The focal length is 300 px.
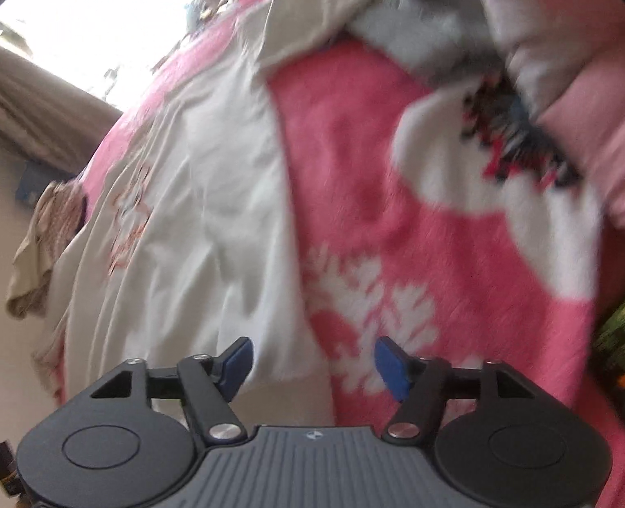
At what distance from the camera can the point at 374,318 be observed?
0.583 feet

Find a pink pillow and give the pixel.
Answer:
[583, 91]

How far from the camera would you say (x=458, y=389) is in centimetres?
7.7

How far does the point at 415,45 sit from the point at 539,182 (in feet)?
0.443

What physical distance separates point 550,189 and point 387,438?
0.579 feet

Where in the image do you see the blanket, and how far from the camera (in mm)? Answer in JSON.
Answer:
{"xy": [358, 194], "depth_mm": 209}

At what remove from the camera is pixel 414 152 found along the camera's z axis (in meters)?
0.192

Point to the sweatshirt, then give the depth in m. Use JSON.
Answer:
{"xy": [186, 234], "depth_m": 0.292}

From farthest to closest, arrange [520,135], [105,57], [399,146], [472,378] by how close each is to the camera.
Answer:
1. [105,57]
2. [399,146]
3. [520,135]
4. [472,378]

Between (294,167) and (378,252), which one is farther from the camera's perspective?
(294,167)

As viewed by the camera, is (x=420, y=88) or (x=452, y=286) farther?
(x=420, y=88)

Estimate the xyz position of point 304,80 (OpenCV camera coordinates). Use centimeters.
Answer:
(-0.8, -18.6, 28.7)

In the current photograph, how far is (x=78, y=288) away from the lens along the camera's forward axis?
393mm

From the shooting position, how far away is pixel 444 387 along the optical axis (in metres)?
0.073

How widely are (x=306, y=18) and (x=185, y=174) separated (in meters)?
0.234

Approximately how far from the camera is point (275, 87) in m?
0.310

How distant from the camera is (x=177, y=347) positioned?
0.828 feet

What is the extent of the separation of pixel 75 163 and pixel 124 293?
62.05 inches

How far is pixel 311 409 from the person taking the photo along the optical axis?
6.33 inches

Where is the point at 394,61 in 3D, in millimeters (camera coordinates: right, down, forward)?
(76, -183, 235)

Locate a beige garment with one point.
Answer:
[43,243]
